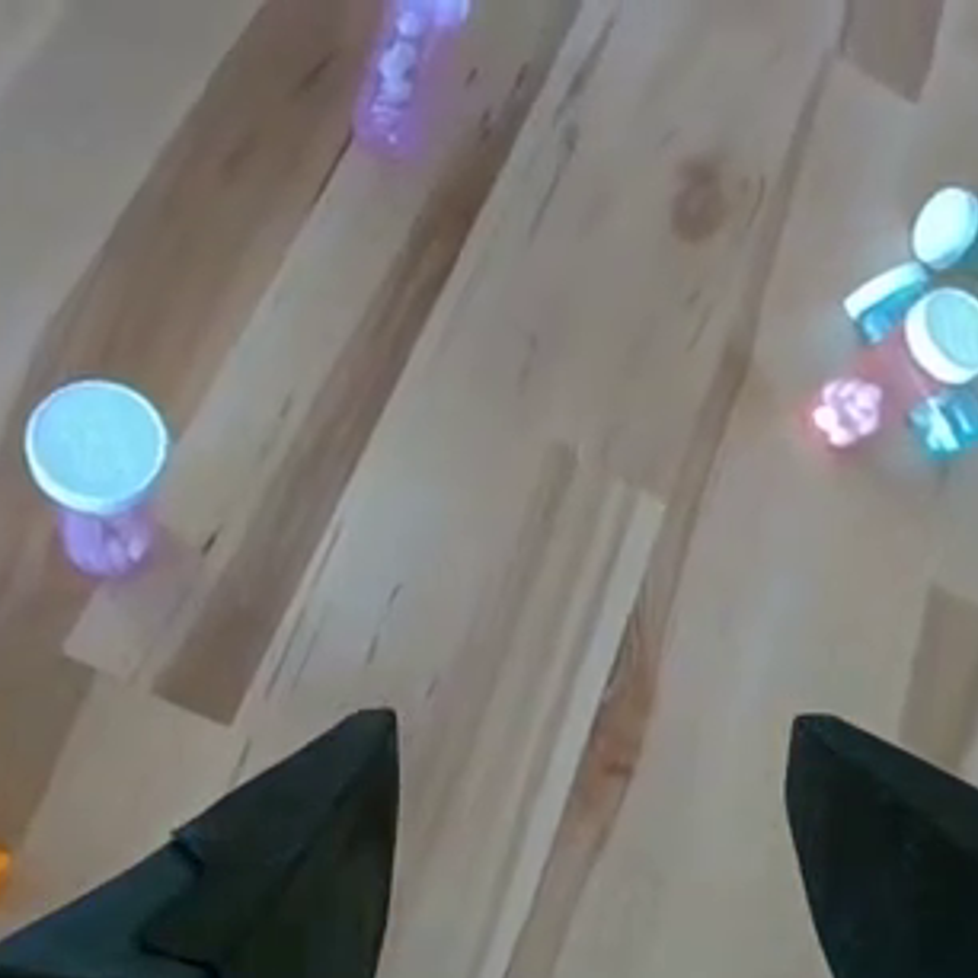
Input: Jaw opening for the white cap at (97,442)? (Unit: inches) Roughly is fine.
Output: It's about 1 in across.
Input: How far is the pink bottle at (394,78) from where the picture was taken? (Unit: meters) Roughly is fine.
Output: Somewhere near 0.32 m.
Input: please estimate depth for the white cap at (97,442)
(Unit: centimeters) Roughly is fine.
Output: Estimated at 20 cm.
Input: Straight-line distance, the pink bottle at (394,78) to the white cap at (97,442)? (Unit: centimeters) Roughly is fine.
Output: They're about 18 cm apart.
